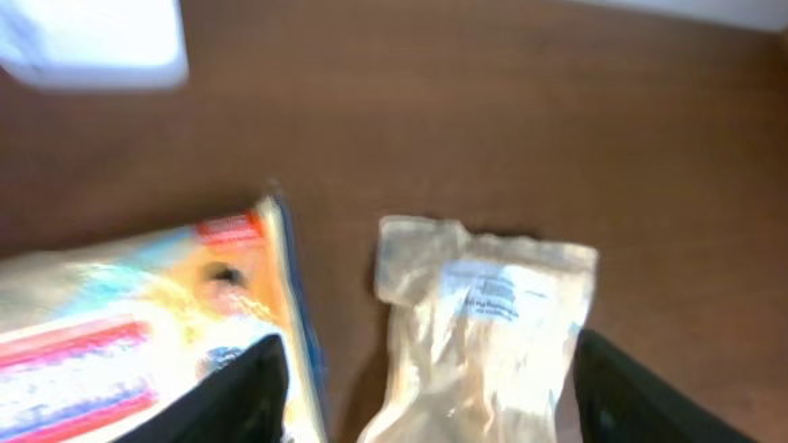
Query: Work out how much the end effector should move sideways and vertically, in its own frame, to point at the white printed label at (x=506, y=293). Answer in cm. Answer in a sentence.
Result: In the tool frame, pointing the fingers straight at the white printed label at (x=506, y=293) calls for a shift of 4.5 centimetres right and 9.6 centimetres down.
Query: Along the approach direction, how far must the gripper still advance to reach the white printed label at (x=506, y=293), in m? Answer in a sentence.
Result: Measured along the approach axis, the fingertips are short of the white printed label at (x=506, y=293) by 0.144 metres.
